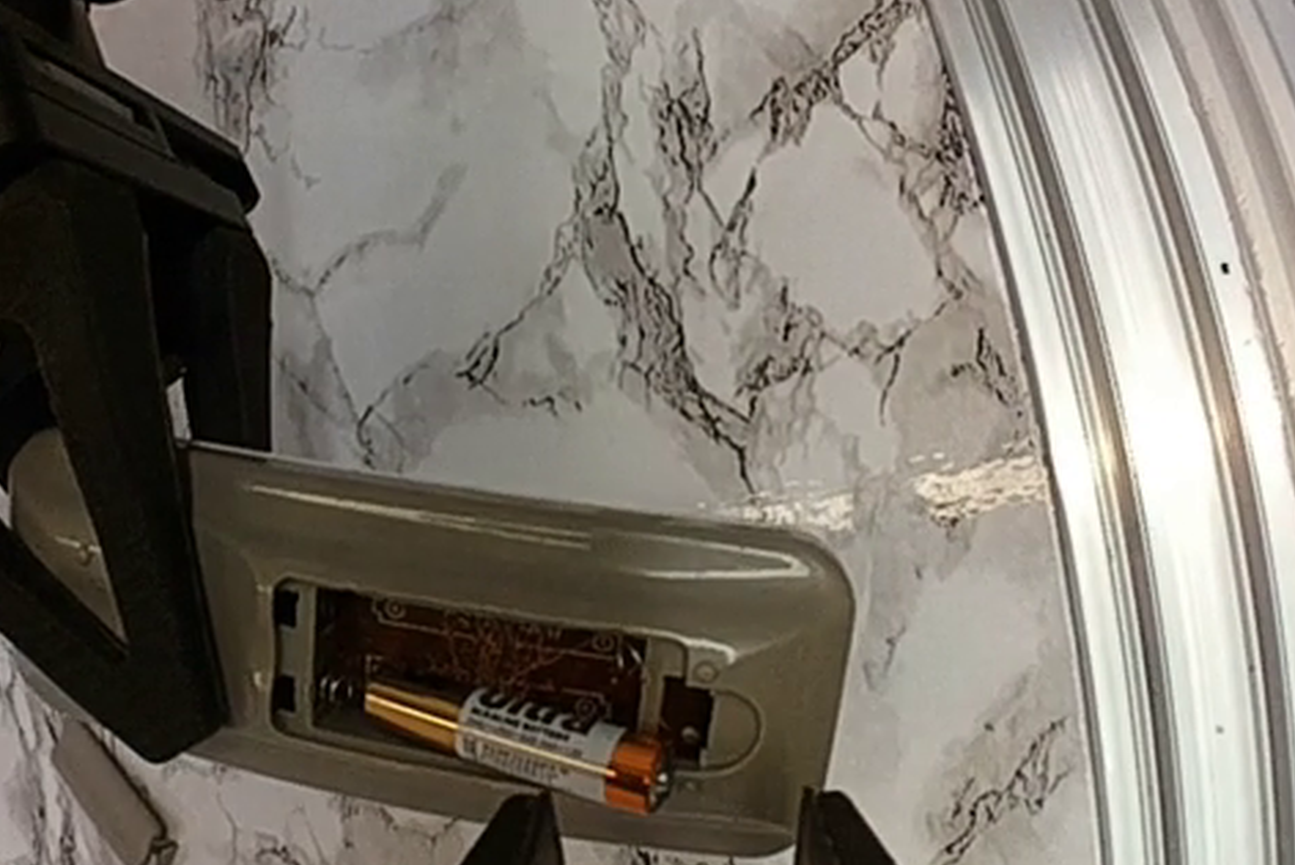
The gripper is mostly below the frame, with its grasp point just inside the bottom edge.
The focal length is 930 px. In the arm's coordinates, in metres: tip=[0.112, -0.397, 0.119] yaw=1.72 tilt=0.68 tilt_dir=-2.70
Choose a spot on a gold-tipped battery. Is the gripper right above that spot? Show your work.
Gold-tipped battery: at (514, 734)
Spot straight below the gripper: (715, 790)
Gap right in the picture ~ -0.025 m
Gap up in the picture ~ 0.009 m
Picture right, in the arm's axes = (cos(yaw), sin(yaw)) = (cos(1.72), sin(1.72)) = (-0.149, 0.989)
Picture up, in the arm's axes = (-sin(yaw), cos(yaw)) = (-0.989, -0.149)
Move = gap right * picture right + gap up * picture up = -0.025 * (-0.149, 0.989) + 0.009 * (-0.989, -0.149) = (-0.005, -0.026) m
Goal = tip + move = (0.112, -0.397) + (-0.005, -0.026) = (0.107, -0.423) m
Length of the move = sqrt((-0.005)**2 + (-0.026)**2) = 0.026 m
Lined up (within 0.02 m)? 0.026 >= 0.02, so no
